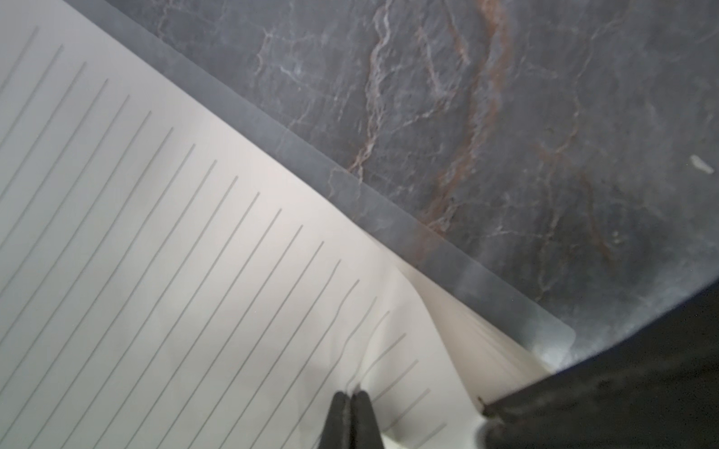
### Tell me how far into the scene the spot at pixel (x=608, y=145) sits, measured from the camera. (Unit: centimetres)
10.4 centimetres.

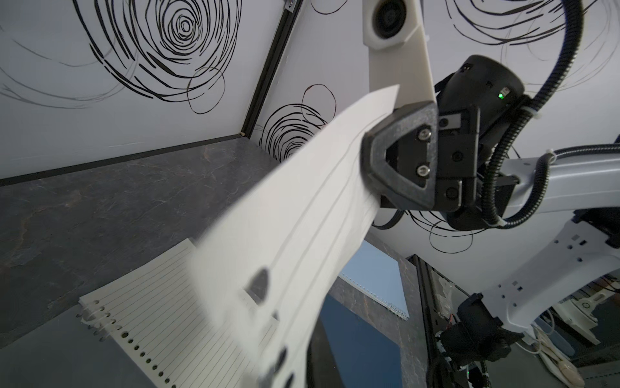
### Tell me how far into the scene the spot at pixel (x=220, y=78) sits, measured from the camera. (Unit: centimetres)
57.1 centimetres.

